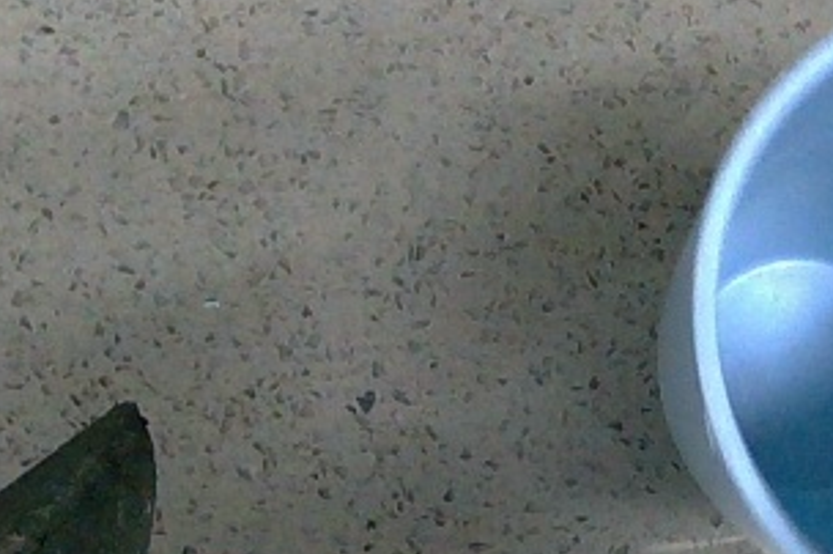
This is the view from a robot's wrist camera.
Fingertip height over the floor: 4.5 inches
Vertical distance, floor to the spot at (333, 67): 0.0 inches
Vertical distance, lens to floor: 8.5 inches
